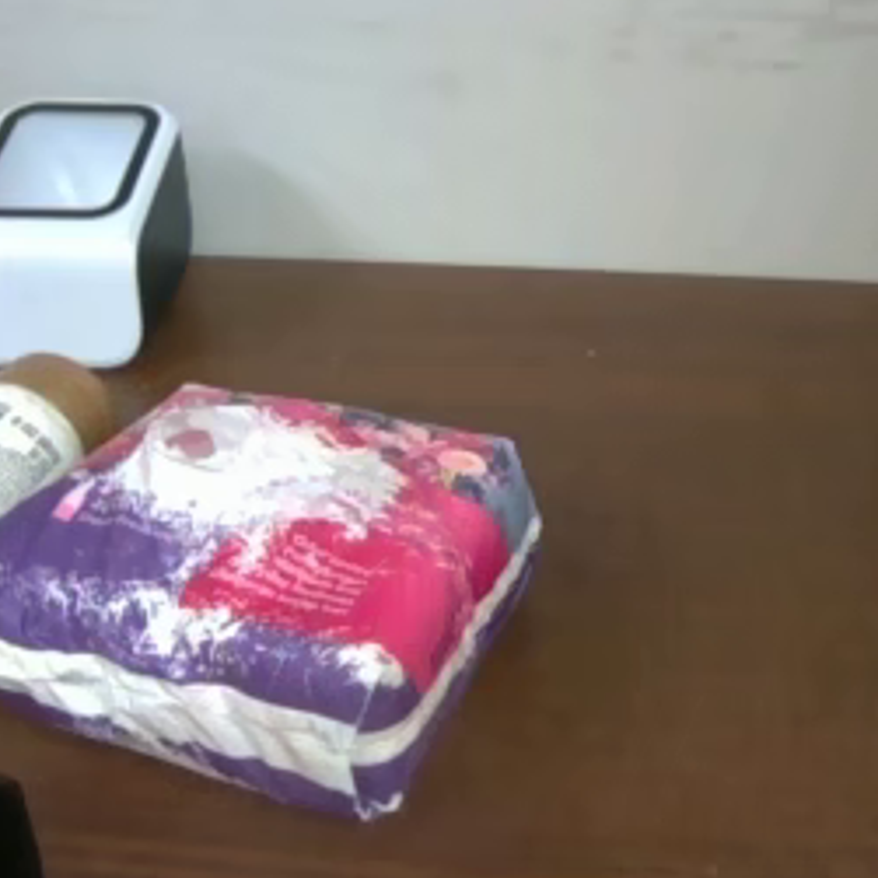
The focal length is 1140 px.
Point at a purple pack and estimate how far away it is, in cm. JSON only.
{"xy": [236, 599], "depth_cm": 28.1}
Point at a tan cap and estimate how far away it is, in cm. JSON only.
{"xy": [40, 372], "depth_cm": 40.4}
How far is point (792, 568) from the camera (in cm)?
40.2
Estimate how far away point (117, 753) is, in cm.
31.7
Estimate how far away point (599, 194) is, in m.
0.61
